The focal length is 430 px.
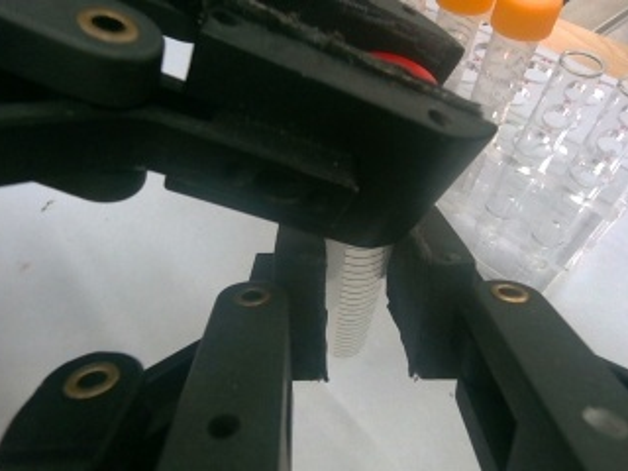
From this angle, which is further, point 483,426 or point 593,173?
point 593,173

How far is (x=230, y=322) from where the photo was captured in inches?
2.93

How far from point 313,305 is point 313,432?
105 millimetres

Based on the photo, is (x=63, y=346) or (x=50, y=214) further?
(x=50, y=214)

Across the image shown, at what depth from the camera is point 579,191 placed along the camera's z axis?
16.0 cm

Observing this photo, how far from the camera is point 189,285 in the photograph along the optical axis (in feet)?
0.698

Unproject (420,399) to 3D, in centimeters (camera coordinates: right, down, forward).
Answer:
(4.5, 6.9, 17.9)

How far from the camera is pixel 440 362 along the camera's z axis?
0.304 feet

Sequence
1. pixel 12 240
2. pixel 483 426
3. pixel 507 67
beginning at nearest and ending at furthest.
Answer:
pixel 483 426 → pixel 507 67 → pixel 12 240

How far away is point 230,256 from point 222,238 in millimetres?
13

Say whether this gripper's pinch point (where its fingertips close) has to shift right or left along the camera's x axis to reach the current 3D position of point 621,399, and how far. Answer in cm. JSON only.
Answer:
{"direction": "right", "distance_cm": 2.9}

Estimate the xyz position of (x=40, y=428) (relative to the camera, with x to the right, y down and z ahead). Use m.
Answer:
(-0.035, 0.025, 0.056)

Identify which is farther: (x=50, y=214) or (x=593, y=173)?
(x=50, y=214)

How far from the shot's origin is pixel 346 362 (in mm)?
189

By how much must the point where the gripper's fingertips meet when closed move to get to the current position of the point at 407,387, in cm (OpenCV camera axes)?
(2.8, 5.9, 7.0)

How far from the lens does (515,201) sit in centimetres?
18.0

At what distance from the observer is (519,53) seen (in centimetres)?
14.4

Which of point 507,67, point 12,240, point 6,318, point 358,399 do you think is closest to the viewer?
point 507,67

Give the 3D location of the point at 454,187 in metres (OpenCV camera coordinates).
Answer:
(0.067, -0.023, 0.202)

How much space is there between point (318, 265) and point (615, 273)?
20.0cm

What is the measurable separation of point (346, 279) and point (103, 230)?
17.3cm

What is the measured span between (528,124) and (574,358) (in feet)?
0.456

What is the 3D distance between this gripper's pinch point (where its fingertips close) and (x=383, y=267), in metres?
0.007

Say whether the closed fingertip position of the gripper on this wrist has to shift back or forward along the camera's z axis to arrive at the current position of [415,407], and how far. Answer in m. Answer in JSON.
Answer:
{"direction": "forward", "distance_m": 0.065}

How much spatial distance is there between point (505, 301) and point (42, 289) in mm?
215

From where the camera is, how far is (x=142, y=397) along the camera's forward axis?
64 mm

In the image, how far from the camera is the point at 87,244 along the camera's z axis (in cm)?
22.8
